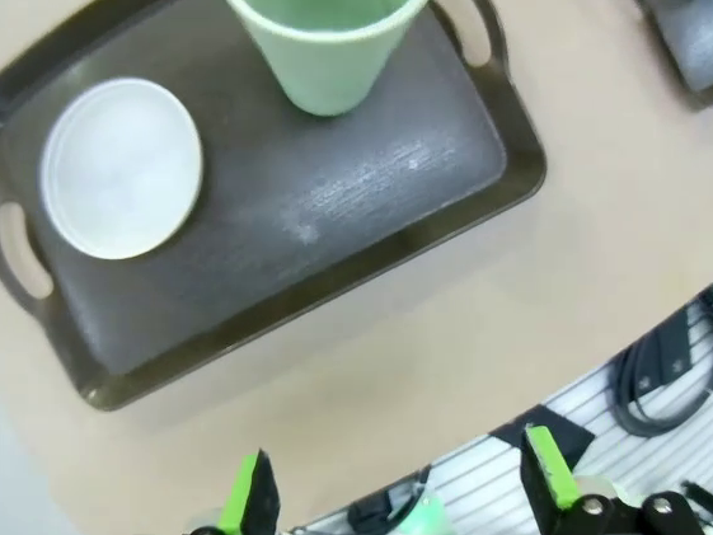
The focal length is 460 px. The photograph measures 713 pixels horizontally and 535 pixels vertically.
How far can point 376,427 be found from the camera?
35.2cm

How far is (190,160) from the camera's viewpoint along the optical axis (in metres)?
0.287

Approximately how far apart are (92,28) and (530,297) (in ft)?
1.370

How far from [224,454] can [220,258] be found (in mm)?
153

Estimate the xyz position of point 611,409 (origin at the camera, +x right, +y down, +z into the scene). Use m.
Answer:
(0.358, 0.198, 0.556)

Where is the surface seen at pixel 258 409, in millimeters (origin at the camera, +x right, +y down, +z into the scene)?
(-75, 107, 333)

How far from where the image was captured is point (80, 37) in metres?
0.279

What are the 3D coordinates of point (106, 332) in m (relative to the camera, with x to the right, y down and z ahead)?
(-0.185, 0.046, 0.303)

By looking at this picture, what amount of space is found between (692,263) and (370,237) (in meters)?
0.362

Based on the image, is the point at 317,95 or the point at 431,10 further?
the point at 431,10

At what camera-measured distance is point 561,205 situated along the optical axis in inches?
14.49

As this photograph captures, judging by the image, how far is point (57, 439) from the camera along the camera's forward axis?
0.988 feet

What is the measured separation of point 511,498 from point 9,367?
1.966ft

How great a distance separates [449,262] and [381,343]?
8.1 cm

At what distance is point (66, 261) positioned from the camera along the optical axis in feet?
0.967

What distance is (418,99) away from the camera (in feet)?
1.094

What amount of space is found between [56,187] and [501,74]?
13.99 inches

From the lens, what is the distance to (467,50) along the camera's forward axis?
13.32 inches

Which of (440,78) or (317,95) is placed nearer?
(317,95)

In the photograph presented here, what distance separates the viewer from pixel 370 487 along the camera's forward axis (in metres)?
0.356

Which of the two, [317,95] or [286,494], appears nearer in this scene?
[317,95]
